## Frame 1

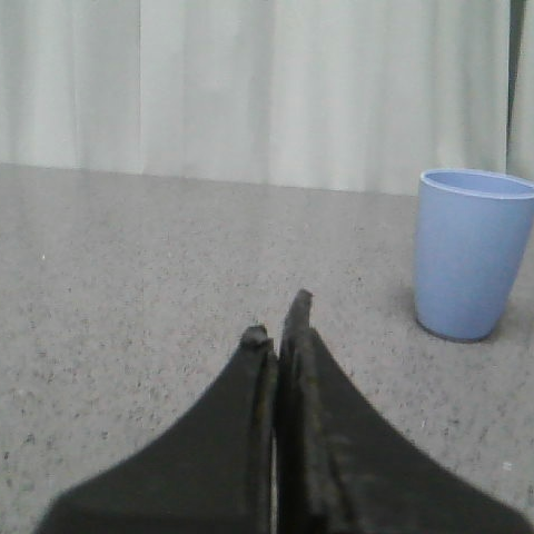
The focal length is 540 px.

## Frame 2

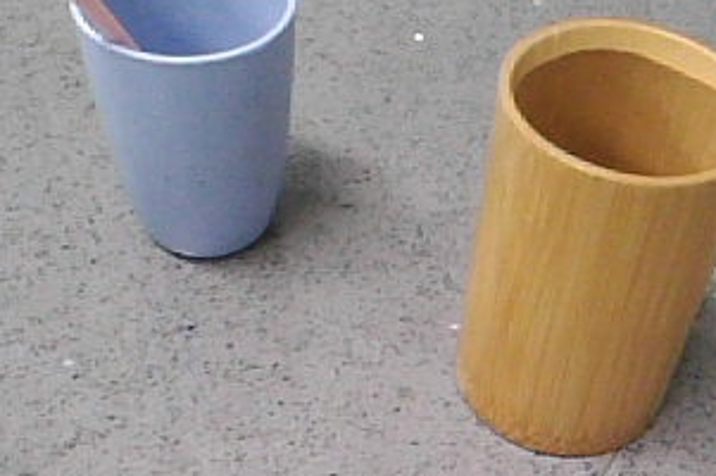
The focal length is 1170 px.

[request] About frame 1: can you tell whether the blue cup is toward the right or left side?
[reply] Right
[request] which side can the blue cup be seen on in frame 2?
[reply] Left
